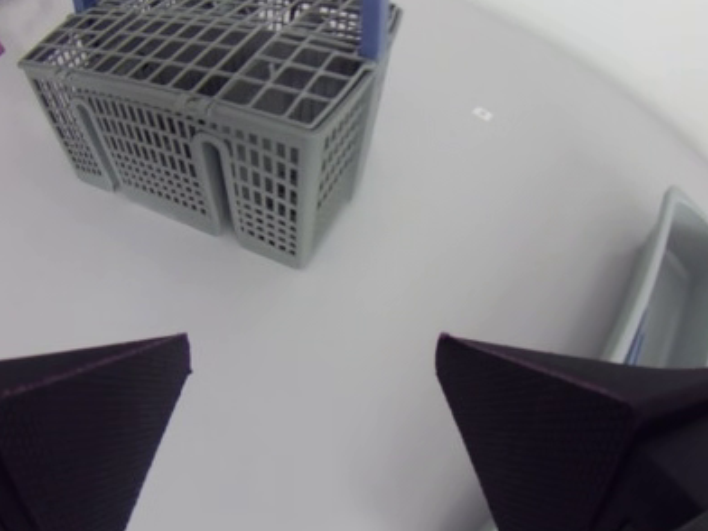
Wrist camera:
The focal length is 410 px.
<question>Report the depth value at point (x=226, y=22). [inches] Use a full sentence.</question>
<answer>From the lens, point (x=226, y=22) is about 7.8 inches away.</answer>
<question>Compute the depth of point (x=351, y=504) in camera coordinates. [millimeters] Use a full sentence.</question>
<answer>The distance between the lens and point (x=351, y=504) is 195 millimeters.</answer>
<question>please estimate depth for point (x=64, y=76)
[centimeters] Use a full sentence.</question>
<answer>Looking through the camera, point (x=64, y=76) is about 17.0 centimeters away.</answer>
